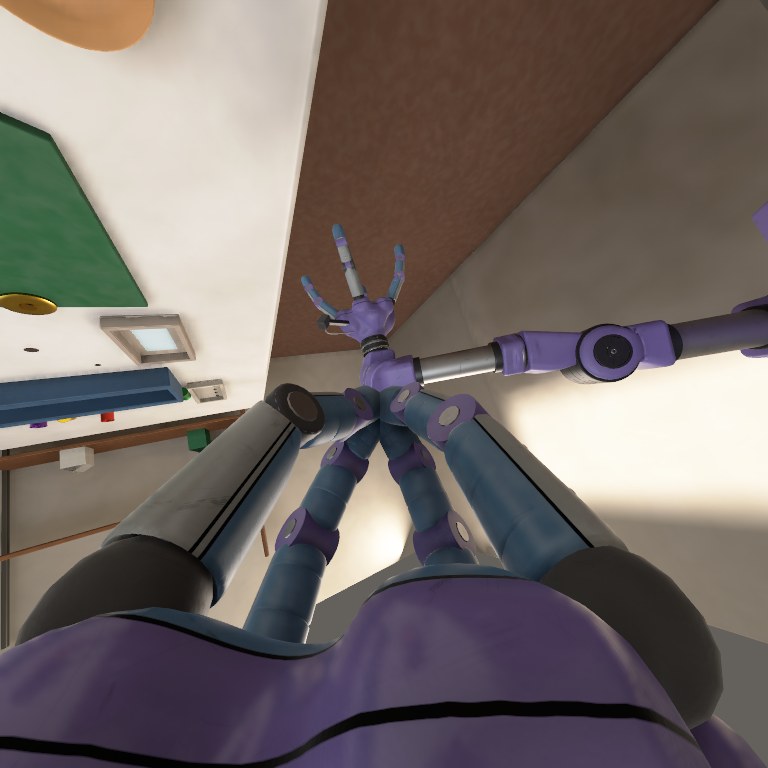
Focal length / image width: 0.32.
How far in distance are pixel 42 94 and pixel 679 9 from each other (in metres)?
2.088

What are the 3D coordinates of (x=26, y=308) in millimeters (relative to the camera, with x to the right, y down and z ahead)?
(-894, -189, 699)

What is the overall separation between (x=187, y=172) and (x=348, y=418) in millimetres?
689

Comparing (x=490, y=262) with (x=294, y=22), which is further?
(x=490, y=262)

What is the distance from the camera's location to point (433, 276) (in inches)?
100.06

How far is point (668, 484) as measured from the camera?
145.3cm

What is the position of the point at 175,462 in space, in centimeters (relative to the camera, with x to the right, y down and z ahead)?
(-197.8, 74.5, 265.0)

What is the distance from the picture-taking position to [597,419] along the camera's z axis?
1.697 m

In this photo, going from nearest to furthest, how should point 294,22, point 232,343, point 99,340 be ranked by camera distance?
1. point 294,22
2. point 99,340
3. point 232,343

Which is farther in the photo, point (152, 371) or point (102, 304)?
point (152, 371)

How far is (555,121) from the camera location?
1415 mm

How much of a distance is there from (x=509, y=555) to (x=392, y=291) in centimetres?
58.8

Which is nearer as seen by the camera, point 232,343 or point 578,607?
point 578,607

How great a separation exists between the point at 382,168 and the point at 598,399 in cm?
177.2

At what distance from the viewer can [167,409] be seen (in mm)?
1860

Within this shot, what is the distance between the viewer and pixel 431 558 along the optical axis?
0.122 meters

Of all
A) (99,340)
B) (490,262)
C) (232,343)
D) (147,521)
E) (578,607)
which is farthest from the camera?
(490,262)

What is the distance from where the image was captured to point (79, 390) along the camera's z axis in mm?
1122

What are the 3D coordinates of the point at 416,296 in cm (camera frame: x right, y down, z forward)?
(32.9, -88.5, 282.5)

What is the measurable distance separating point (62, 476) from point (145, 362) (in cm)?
226.6

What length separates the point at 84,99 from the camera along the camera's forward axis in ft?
1.334

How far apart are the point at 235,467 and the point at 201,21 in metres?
0.617

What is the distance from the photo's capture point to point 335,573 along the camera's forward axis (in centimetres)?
292.8
